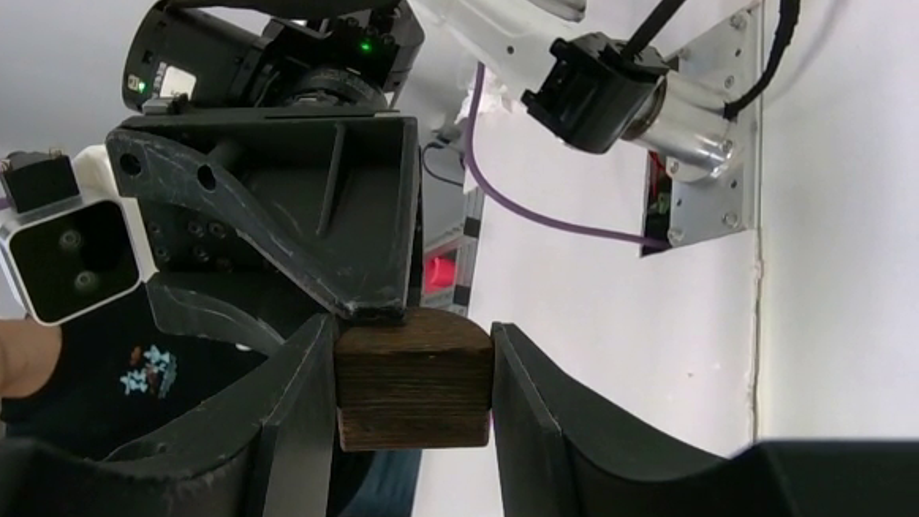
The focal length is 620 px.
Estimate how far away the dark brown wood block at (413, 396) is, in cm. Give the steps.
True size: about 3.2 cm
Endpoints: (412, 310), (415, 448)
Apparent size = sqrt((415 - 412)^2 + (448 - 310)^2) = 138 px
Depth = focal length * true size / apparent size = 620 * 3.2 / 138 = 14.4 cm
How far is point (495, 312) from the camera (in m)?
0.838
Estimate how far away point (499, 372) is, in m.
0.126
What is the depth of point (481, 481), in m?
0.773
